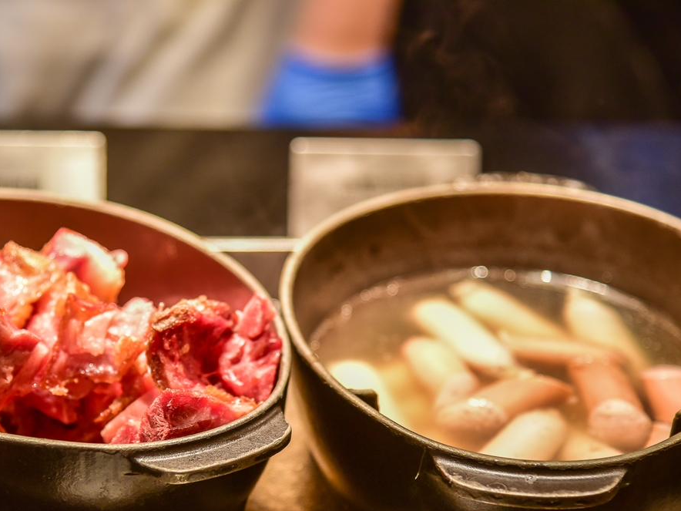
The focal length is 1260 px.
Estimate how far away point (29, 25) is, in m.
0.999
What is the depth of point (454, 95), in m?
0.856
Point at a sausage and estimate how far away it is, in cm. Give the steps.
Position in the image: (464, 337)
Edge pixels: (417, 303), (515, 372)
Apparent span = √((515 - 417)² + (372 - 303)²) = 120 px
True span ≈ 6.3 cm
Distance from the camera = focal length × true span / apparent span = 1260 × 6.3 / 120 = 66.2 cm
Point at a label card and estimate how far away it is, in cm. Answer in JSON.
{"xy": [14, 159], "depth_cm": 79.0}
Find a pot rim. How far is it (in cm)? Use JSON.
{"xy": [11, 196], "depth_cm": 64.2}
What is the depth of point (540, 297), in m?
0.690
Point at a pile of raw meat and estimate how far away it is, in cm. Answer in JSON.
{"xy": [36, 341], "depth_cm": 53.5}
